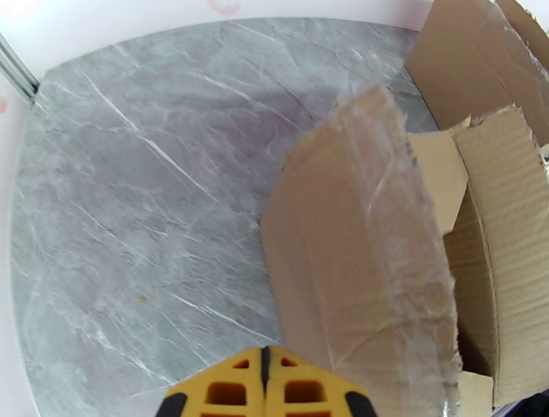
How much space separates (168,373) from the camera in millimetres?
269

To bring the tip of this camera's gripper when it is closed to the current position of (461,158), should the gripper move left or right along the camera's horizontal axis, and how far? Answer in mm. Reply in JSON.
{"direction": "right", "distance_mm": 135}

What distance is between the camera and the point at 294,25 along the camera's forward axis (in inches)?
15.48

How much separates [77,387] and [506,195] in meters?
0.48

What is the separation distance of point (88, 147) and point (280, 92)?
10.68 inches

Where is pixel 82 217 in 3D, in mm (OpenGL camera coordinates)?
(-232, -4, -305)

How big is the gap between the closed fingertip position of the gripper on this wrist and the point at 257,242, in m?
0.22

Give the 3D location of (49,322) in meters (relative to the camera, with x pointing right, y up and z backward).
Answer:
(-0.284, -0.140, -0.268)

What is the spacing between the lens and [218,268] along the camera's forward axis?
301 mm

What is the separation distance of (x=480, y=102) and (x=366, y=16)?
10.84 inches

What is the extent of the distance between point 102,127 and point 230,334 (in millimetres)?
312

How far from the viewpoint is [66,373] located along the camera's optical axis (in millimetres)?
254

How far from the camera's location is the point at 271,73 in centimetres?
36.4

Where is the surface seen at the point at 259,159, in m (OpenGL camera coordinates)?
(-0.009, 0.064, -0.333)

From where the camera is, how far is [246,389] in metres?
0.07

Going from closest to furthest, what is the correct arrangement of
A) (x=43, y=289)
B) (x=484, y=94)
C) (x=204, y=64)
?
(x=484, y=94)
(x=43, y=289)
(x=204, y=64)

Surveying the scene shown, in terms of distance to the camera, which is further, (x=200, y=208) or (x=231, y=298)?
(x=200, y=208)

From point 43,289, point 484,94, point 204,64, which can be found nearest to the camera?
point 484,94

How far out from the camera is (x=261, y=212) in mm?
318

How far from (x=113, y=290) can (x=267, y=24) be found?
1.459 feet

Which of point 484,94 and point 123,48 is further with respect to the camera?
point 123,48

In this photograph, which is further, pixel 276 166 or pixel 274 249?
pixel 276 166

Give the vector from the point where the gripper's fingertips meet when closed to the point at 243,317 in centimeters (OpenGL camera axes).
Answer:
(-2.7, -5.9, -19.9)

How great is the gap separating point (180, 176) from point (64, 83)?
0.31 meters

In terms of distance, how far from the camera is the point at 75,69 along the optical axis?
1.179 ft

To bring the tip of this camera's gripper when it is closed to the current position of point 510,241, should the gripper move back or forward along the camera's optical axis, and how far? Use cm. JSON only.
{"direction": "forward", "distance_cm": 4.9}

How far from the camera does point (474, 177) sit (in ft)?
0.53
